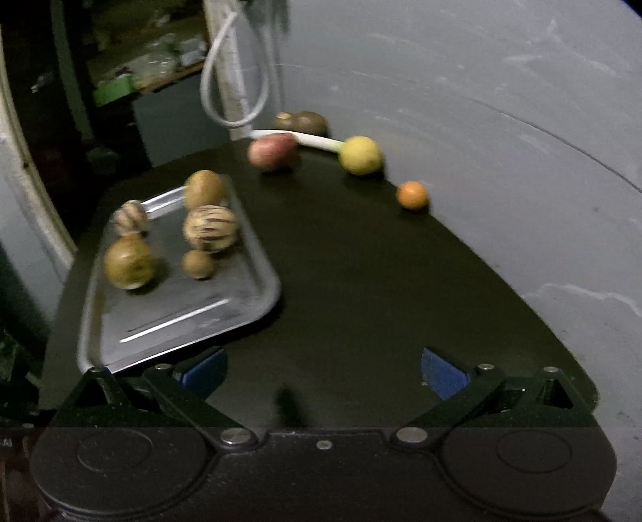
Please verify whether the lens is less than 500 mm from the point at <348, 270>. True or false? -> true
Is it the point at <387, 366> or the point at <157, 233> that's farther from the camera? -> the point at <157, 233>
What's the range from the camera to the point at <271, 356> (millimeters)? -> about 220 mm
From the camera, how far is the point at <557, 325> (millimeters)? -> about 203 mm
